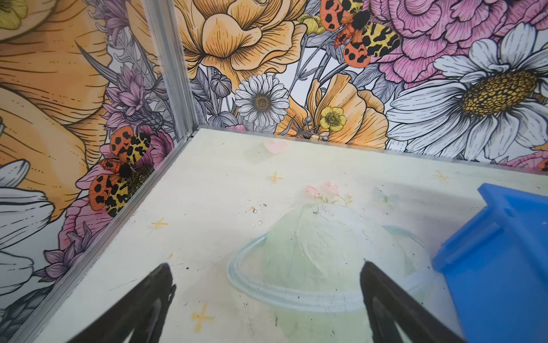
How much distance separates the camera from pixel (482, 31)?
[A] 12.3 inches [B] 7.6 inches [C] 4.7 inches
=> A
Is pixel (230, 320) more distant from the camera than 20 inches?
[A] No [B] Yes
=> A
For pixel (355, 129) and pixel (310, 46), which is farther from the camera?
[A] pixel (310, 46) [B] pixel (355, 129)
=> B
